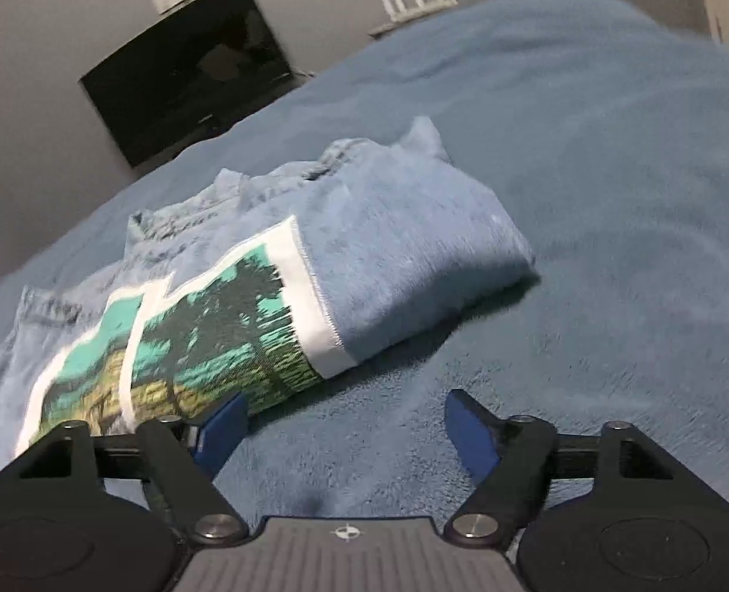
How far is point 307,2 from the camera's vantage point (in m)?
1.615

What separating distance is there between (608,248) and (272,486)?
0.221 metres

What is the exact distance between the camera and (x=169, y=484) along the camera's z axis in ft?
0.222

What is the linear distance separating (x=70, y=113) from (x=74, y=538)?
235.5 cm

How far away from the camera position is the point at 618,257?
0.217 m

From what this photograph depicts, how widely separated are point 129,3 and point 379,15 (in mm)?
1172

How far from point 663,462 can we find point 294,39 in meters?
2.031

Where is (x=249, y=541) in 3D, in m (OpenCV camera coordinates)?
(-0.016, 0.036, 0.056)

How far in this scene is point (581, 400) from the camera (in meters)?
0.171

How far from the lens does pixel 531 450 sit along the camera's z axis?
82 mm

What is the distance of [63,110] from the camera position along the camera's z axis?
65.68 inches

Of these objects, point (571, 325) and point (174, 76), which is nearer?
point (571, 325)

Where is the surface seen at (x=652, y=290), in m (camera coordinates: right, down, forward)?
(0.151, -0.003, 0.195)

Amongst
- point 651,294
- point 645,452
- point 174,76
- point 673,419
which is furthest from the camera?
point 174,76

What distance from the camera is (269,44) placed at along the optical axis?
5.180ft

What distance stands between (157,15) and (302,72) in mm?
754

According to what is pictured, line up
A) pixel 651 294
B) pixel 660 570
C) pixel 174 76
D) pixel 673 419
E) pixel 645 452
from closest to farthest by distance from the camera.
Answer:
pixel 660 570 < pixel 645 452 < pixel 673 419 < pixel 651 294 < pixel 174 76

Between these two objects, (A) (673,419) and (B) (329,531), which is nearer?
(B) (329,531)

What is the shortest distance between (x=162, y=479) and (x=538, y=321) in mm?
190

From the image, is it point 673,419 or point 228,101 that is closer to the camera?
point 673,419

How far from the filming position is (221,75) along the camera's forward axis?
162.0cm

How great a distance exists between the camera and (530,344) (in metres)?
0.204

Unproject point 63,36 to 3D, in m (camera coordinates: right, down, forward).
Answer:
(-1.455, -1.272, 1.492)
